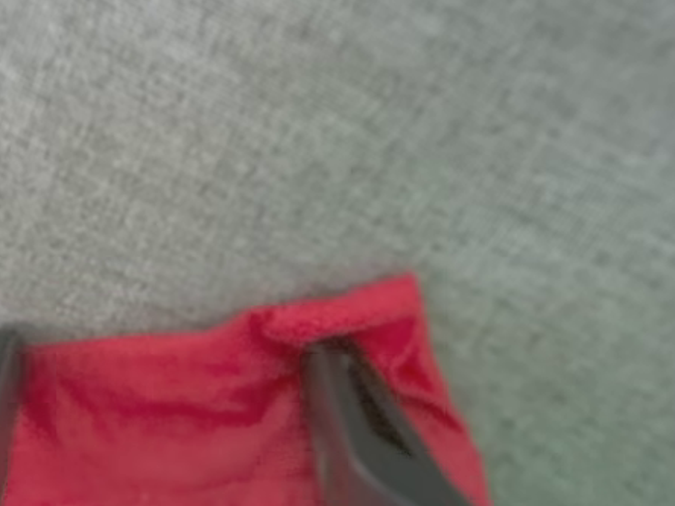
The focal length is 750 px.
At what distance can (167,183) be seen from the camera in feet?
0.284

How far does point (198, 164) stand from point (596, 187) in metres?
0.046

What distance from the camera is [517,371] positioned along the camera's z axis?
9.6 centimetres

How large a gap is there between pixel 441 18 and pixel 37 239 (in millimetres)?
53

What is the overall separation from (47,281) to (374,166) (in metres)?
0.041

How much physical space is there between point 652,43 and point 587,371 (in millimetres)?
38

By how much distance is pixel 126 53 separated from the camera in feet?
0.277

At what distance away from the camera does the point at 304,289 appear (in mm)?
91

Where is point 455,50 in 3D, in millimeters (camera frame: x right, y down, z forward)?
(12, -23, 91)

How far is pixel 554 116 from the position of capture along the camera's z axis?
0.094m

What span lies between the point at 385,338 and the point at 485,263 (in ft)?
0.047

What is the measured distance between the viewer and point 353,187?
3.56 inches

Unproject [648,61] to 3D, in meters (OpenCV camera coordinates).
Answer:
(0.034, -0.021, 0.095)

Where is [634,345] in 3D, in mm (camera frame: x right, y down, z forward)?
(34, 11, 98)

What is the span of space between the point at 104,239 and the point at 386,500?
0.043 m

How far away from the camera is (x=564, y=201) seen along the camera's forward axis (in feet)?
0.312

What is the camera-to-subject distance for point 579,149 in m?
0.095

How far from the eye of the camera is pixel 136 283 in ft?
0.285
